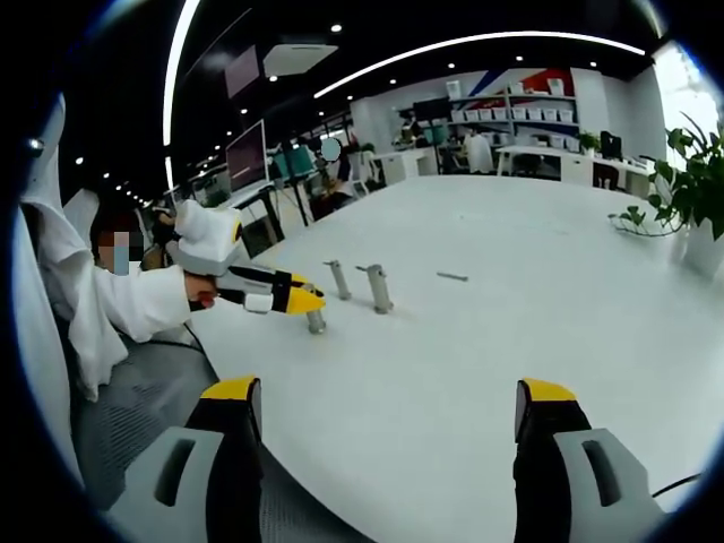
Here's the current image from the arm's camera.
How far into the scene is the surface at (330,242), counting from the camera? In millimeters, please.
594 millimeters from the camera.

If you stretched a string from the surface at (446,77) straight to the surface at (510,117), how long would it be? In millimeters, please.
I get 1824 millimeters.

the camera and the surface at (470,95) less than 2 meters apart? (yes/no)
no

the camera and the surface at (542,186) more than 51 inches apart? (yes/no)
no

